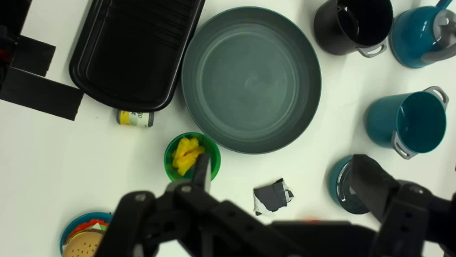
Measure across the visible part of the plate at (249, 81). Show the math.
Physical size ~ 25.1 cm
Edge pixels: (181, 80), (321, 80)
Apparent size = 321 - 181 = 140 px
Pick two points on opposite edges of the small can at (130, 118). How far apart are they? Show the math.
Physical size ~ 5.5 cm
Edge pixels: (116, 117), (153, 120)
Apparent size = sqrt((153 - 116)**2 + (120 - 117)**2) = 37 px
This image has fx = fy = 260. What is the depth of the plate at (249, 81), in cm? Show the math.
Distance = focal length * physical size / apparent size = 260 * 25.1 / 140 = 46.6 cm
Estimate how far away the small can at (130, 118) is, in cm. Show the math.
Distance = focal length * physical size / apparent size = 260 * 5.5 / 37 = 38.6 cm
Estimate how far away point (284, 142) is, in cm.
46.8
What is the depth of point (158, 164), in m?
0.441
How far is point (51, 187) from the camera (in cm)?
40.1
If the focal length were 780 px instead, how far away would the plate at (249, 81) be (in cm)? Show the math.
Distance = focal length * physical size / apparent size = 780 * 25.1 / 140 = 139.8 cm
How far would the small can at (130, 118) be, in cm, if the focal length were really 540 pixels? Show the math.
Distance = focal length * physical size / apparent size = 540 * 5.5 / 37 = 80.3 cm
